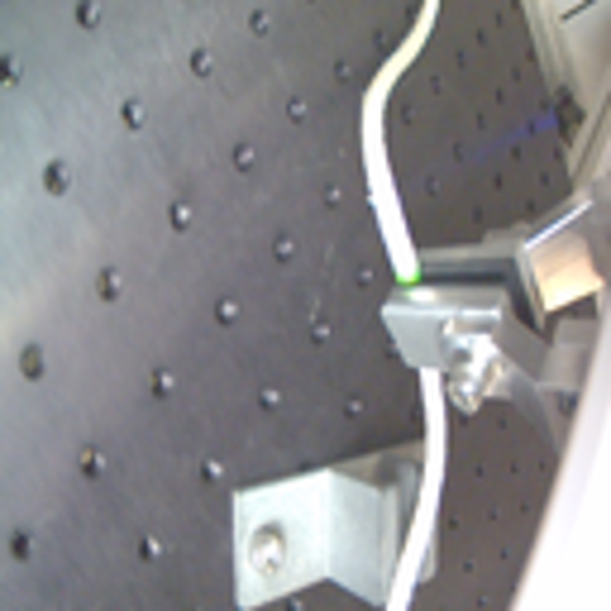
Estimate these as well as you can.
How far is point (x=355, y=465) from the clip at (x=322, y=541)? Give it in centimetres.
2.3 centimetres
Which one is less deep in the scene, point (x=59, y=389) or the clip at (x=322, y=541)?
point (x=59, y=389)
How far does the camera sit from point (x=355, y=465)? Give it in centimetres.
16.8 centimetres
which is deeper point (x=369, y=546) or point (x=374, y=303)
point (x=374, y=303)
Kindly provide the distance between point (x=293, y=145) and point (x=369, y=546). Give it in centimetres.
9.8 centimetres
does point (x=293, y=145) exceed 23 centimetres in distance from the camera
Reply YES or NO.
NO
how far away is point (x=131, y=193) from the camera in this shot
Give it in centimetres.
12.6 centimetres
